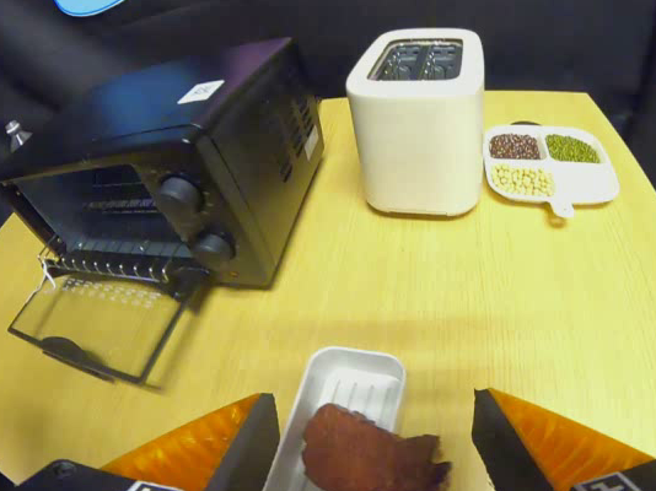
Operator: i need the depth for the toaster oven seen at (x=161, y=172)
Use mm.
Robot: Roughly 270 millimetres.
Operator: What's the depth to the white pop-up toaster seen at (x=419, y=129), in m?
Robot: Roughly 0.335 metres.
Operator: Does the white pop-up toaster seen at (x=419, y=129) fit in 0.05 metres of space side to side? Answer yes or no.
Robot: No.
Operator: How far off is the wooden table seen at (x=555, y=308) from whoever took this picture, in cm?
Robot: Roughly 30.4 centimetres.
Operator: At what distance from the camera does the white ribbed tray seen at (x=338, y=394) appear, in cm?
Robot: Roughly 26.9 centimetres.
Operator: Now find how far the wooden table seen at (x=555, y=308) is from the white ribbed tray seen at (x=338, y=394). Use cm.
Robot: Roughly 19.0 centimetres.
